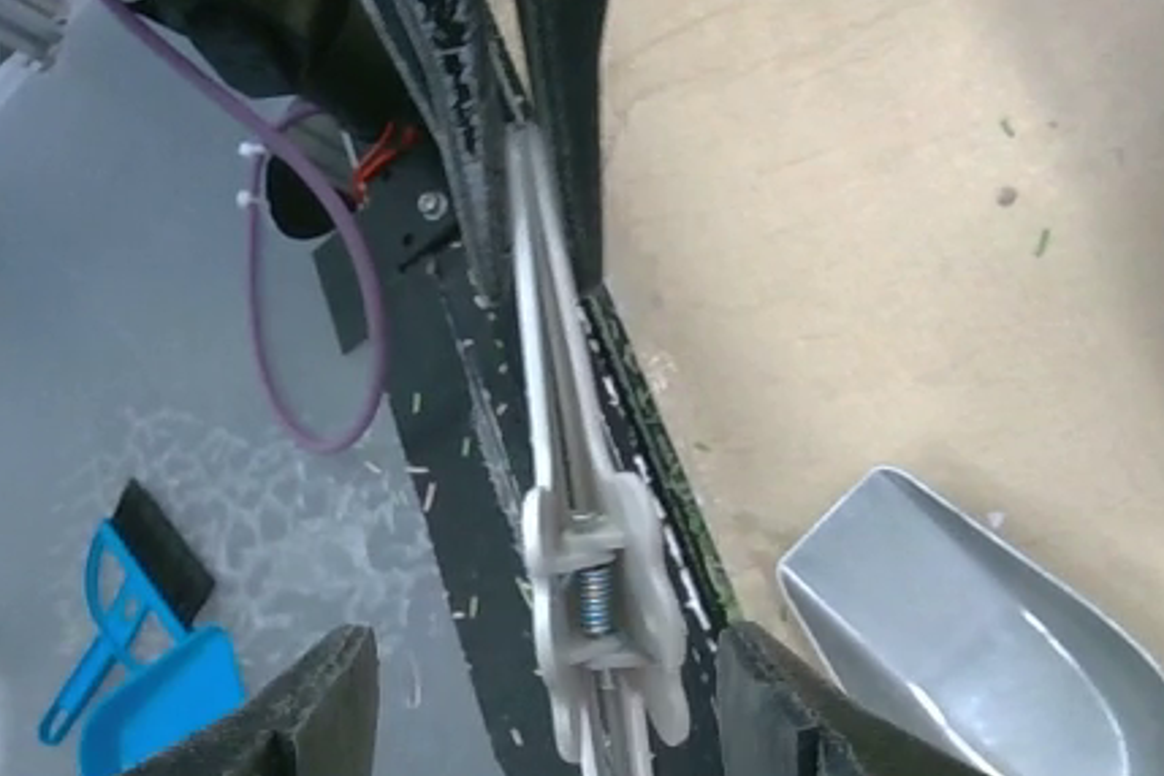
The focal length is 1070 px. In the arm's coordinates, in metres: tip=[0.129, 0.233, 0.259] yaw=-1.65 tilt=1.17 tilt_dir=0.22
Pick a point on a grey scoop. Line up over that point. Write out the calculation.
Grey scoop: at (932, 622)
Going straight down, the gripper lands at: (639, 649)
Error right in the picture ≈ -0.011 m, after correcting for the viewing angle (in raw pixels, the point is right of the landing spot)
Error up in the picture ≈ 0.021 m
Picture right, in the arm's axes = (cos(yaw), sin(yaw)) = (cos(-1.65), sin(-1.65)) = (-0.079, -0.997)
Picture up, in the arm's axes = (-sin(yaw), cos(yaw)) = (0.997, -0.079)
Move = error right × picture right + error up × picture up = -0.011 × (-0.079, -0.997) + 0.021 × (0.997, -0.079) = (0.022, 0.009) m
Goal = tip + move = (0.129, 0.233) + (0.022, 0.009) = (0.151, 0.242) m
Distance to move = √(0.022² + 0.009²) = 0.024 m
Lined up before the move (within 0.02 m)? 0.024 ≥ 0.02, so no
